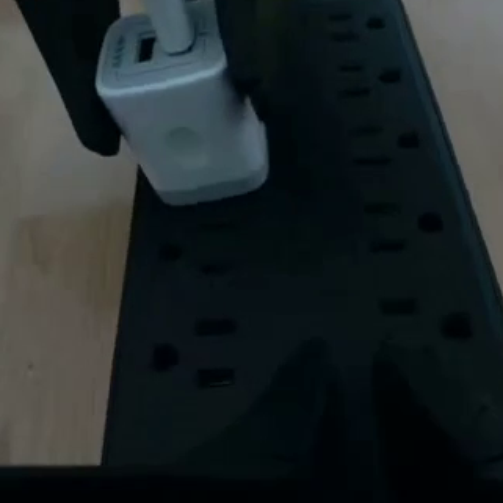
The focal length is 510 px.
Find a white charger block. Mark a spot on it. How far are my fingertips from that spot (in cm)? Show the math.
Where the fingertips would meet: at (349, 361), depth ≈ 10.9 cm
White charger block: at (191, 127), depth ≈ 12.1 cm
Ahead = object depth - fingertip depth = 12.1 - 10.9 = 1.2 cm
Right of the fingertips ≈ -3.6 cm
Down from the fingertips ≈ -5.4 cm
Distance = √(ahead² + right² + down²) = √(1.2² + (-3.6)² + (-5.4)²) = 6.6 cm
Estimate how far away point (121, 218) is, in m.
0.166
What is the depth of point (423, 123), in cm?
14.8
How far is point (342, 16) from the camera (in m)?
0.177
